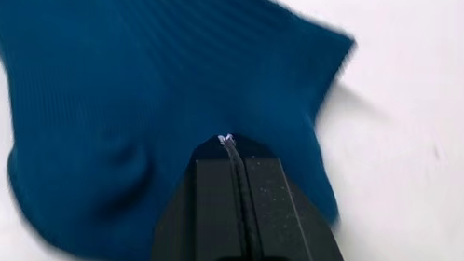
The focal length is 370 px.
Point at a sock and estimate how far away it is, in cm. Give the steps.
Position in the image: (137, 55)
Edge pixels: (8, 85), (299, 17)
Size in pixels = √((299 - 8)² + (85 - 17)²) = 299 px
True size ≈ 9.3 cm
Depth = focal length × true size / size in pixels = 370 × 9.3 / 299 = 11.5 cm
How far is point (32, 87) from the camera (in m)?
0.11
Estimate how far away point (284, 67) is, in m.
0.11
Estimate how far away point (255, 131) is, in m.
0.10
